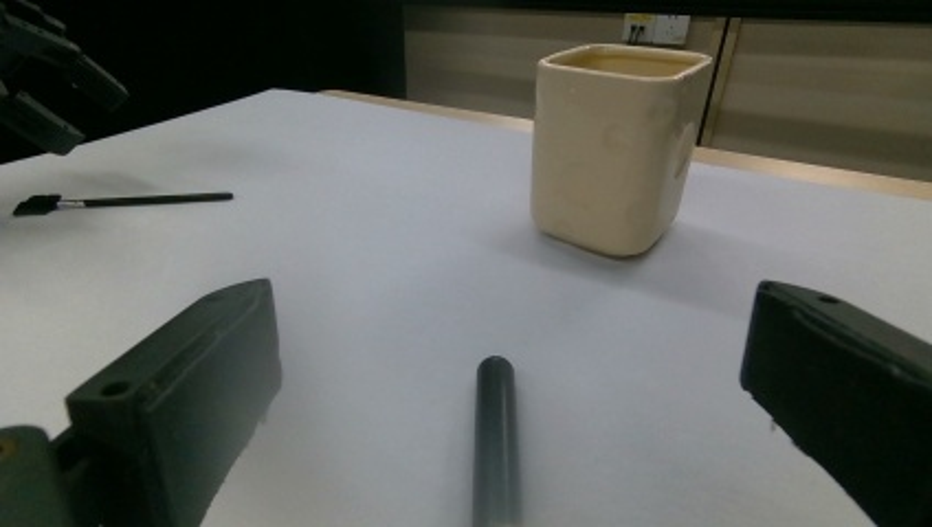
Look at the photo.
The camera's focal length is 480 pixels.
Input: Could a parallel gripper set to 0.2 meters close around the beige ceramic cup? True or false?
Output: true
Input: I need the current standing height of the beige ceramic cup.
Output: Its top is 0.108 meters up.
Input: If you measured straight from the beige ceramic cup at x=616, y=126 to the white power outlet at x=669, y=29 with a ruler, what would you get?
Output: About 1.264 meters, straight-line.
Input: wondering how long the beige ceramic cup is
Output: Estimated 0.133 meters.
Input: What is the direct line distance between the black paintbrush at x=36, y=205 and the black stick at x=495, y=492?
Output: They're about 0.432 meters apart.
